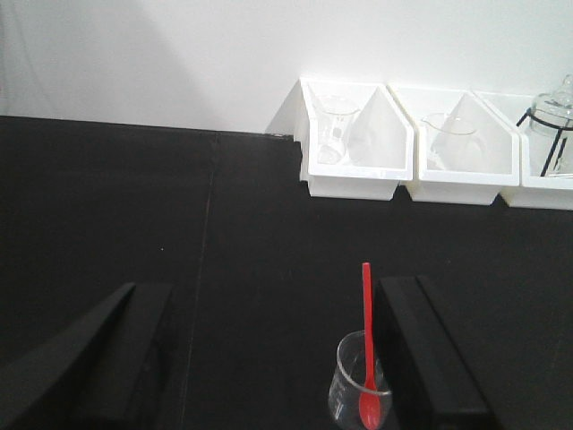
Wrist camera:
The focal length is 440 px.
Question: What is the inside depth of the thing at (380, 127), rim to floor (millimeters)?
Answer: 106

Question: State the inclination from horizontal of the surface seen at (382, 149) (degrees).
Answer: 77

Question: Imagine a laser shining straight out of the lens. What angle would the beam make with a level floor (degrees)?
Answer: 37

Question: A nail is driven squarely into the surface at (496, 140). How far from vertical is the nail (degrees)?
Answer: 73

